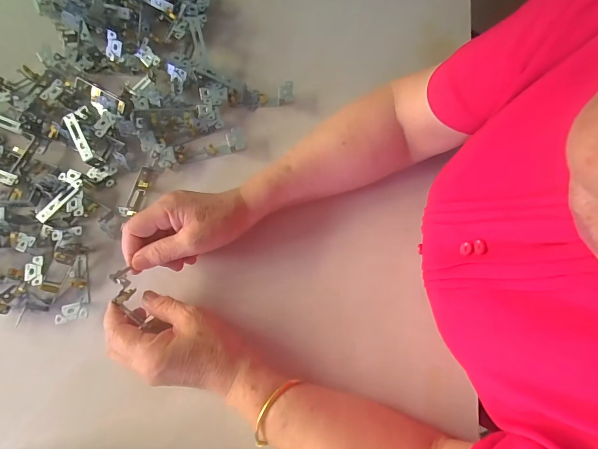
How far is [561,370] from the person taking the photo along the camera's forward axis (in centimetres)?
19.3

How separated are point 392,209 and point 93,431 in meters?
0.423

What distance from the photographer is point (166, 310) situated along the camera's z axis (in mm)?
325

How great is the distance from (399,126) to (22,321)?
0.482 metres

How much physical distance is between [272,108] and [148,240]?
245mm

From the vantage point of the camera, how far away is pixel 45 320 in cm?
36.8

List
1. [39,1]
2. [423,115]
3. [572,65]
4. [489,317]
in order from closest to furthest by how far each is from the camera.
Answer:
[572,65], [489,317], [423,115], [39,1]

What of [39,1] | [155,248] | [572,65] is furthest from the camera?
[39,1]

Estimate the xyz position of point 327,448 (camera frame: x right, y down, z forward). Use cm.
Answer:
(2.5, 20.0, 28.7)

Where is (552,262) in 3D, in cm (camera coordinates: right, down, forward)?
(16.2, 2.4, 20.6)

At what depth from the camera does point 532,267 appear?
0.713ft

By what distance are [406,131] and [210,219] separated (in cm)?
24.0

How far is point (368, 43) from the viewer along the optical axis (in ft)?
1.605

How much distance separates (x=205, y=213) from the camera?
32.5cm

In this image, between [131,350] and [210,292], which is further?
[210,292]

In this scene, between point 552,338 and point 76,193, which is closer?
point 552,338

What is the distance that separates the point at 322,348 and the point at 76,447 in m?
0.278

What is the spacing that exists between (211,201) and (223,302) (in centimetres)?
12.4

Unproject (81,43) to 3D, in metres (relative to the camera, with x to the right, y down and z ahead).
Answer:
(-0.305, -0.254, 0.451)

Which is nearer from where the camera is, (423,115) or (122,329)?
(122,329)

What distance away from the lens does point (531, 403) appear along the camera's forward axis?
0.673 ft

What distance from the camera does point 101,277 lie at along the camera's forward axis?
384 millimetres

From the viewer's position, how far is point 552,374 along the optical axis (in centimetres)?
19.7
